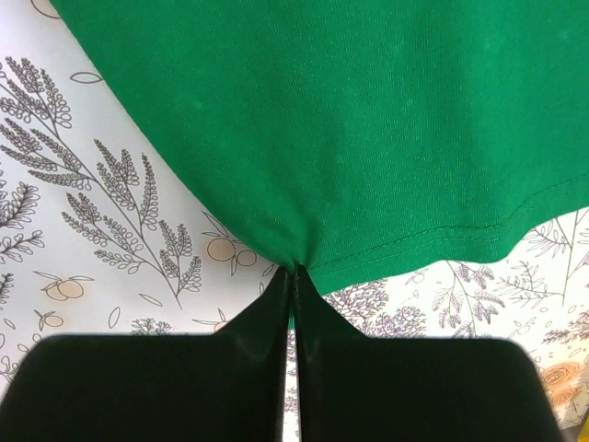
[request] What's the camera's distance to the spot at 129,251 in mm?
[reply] About 133mm
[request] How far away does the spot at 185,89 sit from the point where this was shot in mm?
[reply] About 105mm
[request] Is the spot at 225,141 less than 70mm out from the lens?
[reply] Nope
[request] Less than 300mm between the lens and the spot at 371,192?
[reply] Yep
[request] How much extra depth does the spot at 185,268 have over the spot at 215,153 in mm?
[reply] About 24mm
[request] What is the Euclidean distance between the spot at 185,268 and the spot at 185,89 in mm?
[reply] About 69mm
